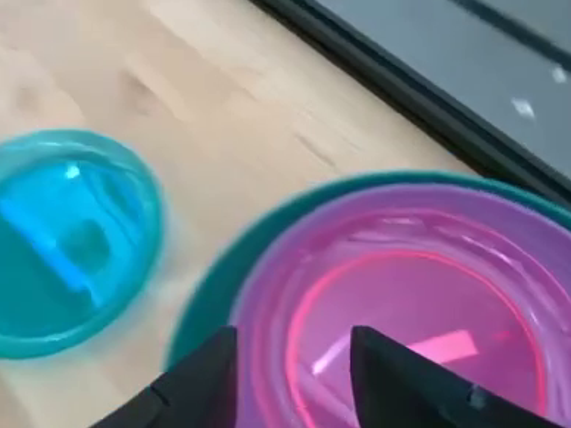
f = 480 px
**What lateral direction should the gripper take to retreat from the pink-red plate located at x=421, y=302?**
left

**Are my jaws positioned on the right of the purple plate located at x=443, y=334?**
no

